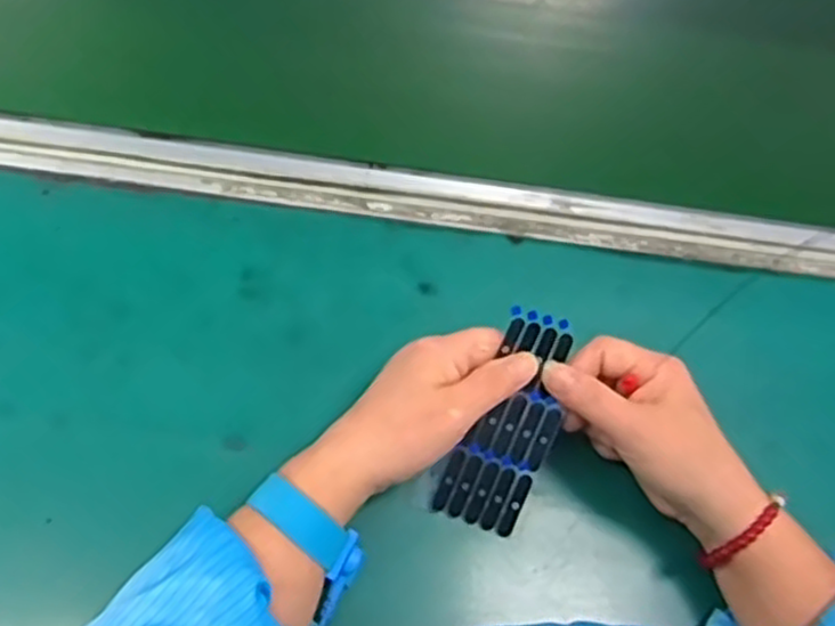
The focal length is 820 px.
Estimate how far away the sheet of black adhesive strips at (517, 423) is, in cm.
44.2
